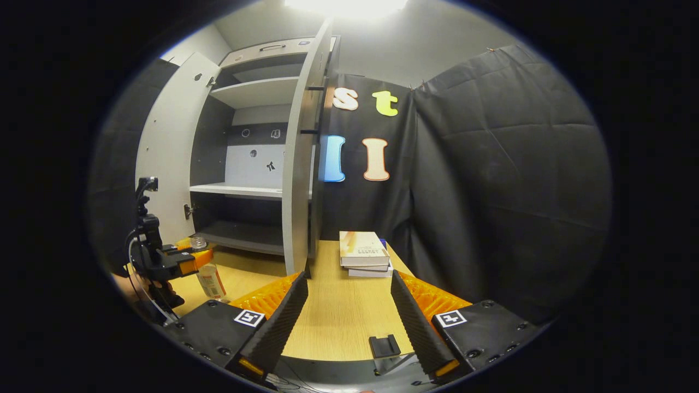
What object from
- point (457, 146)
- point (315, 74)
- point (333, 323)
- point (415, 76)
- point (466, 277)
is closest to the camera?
point (315, 74)

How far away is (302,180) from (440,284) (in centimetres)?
90.4

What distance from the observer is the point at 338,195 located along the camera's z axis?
0.995 metres

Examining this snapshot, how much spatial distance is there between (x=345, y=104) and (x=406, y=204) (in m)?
0.835

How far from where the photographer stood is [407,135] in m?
1.089

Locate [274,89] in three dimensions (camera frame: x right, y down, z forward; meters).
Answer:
(-0.276, -0.468, 0.480)

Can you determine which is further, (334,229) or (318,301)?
(334,229)

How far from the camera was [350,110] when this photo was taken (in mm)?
975

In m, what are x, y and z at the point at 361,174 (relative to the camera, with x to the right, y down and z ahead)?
(0.074, -0.172, 1.016)

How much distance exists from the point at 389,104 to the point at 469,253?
3.846 ft

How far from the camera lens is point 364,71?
104.4 centimetres

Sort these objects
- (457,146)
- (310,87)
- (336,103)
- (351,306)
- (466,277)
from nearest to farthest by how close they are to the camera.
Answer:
(310,87) → (351,306) → (466,277) → (457,146) → (336,103)

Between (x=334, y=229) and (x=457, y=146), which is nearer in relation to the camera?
(x=457, y=146)

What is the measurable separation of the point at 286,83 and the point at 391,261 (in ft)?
3.110

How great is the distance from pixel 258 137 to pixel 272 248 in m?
0.555

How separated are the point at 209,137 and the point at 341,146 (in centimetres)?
70.6

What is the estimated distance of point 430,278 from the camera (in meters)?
0.829

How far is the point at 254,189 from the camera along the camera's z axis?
51.9 centimetres

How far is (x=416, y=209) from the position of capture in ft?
3.400

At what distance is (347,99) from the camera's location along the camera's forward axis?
0.958 meters

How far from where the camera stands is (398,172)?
1.098 m

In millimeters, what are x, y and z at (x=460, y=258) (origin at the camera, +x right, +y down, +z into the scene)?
(532, 318, 671)

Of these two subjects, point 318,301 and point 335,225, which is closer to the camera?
point 318,301
